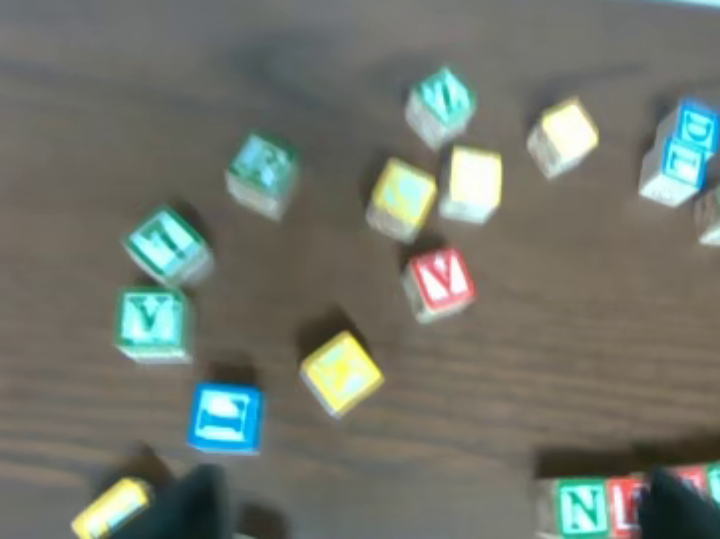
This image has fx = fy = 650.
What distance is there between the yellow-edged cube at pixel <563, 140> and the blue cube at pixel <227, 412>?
25.5 centimetres
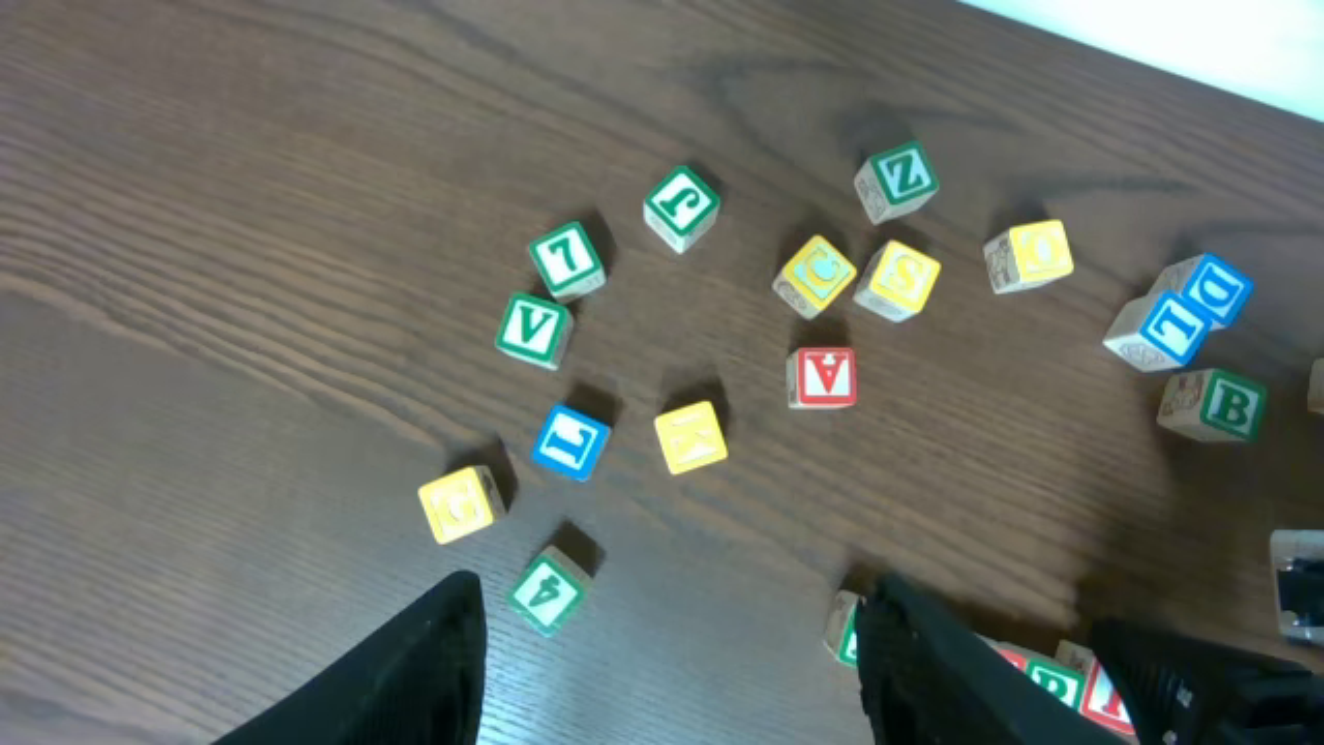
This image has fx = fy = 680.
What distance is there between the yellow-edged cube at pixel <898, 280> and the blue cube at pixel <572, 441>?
18.7 centimetres
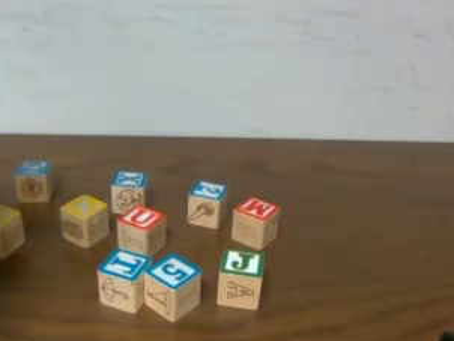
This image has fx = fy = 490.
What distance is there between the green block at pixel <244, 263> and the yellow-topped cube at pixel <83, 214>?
14.1 centimetres
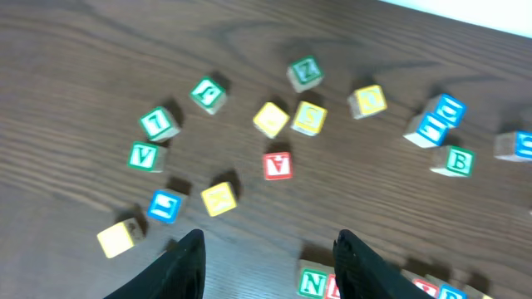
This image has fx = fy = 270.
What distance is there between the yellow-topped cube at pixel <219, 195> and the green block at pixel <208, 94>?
11.7 centimetres
